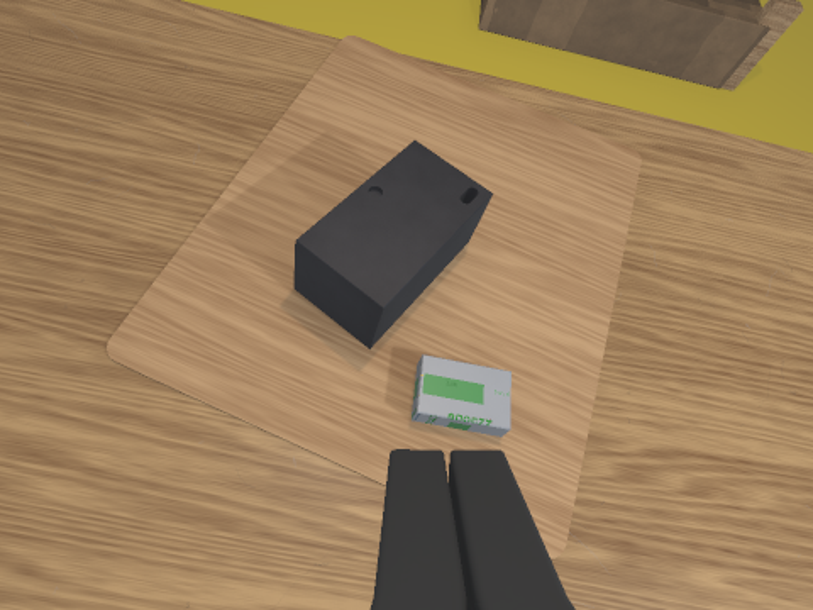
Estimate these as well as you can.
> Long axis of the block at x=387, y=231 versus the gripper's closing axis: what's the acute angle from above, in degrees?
52 degrees.
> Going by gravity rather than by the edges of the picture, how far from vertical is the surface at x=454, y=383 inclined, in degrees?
90 degrees.
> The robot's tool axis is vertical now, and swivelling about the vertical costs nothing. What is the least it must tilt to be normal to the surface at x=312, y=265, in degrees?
89 degrees.
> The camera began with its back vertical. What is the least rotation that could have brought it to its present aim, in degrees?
58 degrees.
